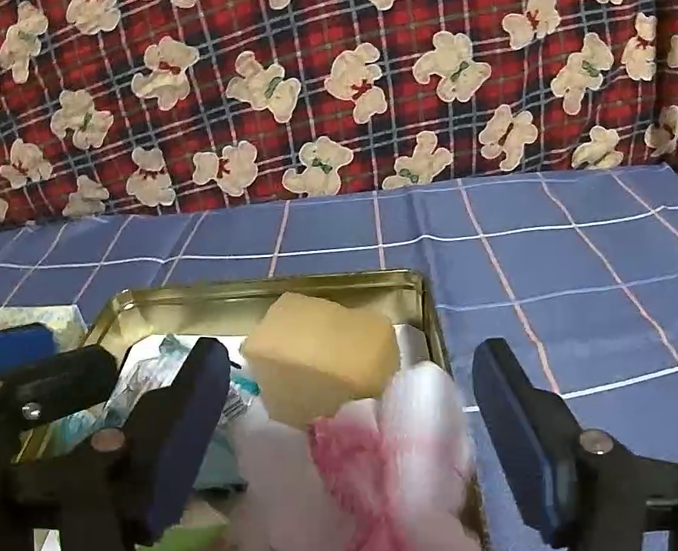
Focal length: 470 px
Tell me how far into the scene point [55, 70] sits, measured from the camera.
about 39 cm
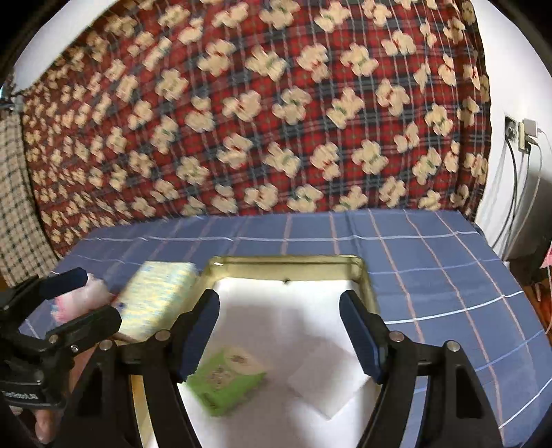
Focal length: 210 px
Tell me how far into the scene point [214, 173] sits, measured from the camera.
about 43 cm
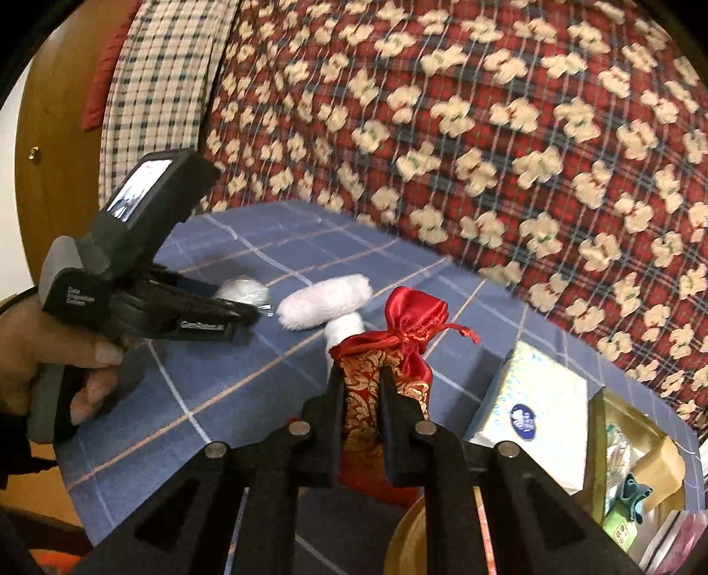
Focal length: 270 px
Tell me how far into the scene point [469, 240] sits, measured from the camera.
about 44 cm
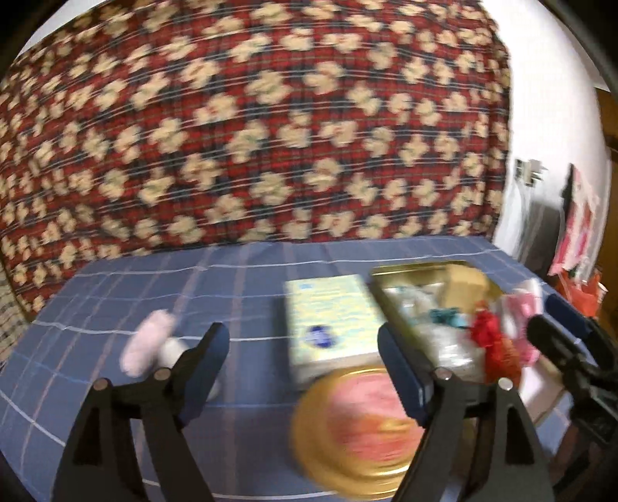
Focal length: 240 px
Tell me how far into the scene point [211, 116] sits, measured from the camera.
about 35 cm
